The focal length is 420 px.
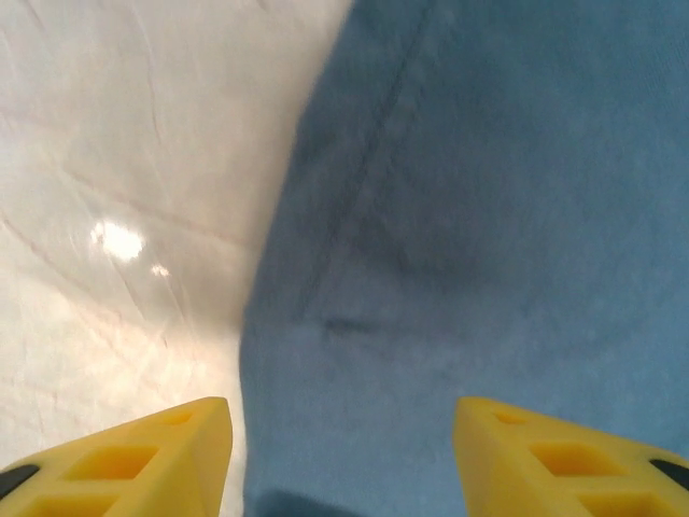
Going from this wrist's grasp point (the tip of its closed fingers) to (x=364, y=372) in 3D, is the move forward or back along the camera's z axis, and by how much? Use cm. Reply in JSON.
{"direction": "forward", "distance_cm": 2.8}

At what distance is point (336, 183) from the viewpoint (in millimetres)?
100

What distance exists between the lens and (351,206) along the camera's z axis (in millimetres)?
102

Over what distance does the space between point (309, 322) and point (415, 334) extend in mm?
30

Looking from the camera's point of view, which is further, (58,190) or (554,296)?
(554,296)

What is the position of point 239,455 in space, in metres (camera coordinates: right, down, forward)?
(-0.030, 0.060, 0.129)

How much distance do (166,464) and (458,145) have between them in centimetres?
8.7

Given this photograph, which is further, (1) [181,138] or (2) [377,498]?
(2) [377,498]

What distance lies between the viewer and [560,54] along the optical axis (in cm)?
9.4

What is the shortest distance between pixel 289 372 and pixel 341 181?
0.06m

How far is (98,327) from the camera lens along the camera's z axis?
4.24 inches

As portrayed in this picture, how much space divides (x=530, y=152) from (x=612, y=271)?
45mm

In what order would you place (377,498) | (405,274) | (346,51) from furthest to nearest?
(377,498) → (405,274) → (346,51)

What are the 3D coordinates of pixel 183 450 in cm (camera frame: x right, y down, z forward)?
(-2.5, 3.1, 6.7)

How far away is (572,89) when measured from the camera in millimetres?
97

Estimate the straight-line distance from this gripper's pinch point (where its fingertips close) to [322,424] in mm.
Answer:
37

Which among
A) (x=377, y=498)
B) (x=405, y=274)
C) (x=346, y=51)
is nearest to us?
(x=346, y=51)

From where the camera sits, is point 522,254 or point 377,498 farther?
point 377,498

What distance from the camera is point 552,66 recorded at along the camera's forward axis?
9.5 cm

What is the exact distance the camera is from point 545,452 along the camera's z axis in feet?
0.23

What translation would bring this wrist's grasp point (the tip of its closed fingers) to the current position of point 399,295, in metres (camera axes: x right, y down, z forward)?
(0.016, -0.026, 0.020)

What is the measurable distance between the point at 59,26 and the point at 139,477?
85 millimetres

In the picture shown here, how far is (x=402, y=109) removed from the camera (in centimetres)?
9.5

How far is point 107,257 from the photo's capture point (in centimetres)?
10.1

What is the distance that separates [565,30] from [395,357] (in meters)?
0.09

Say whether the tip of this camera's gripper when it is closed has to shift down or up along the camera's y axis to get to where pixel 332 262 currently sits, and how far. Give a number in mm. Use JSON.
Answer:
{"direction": "up", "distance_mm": 35}

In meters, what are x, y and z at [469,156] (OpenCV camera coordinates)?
(0.031, -0.025, 0.101)
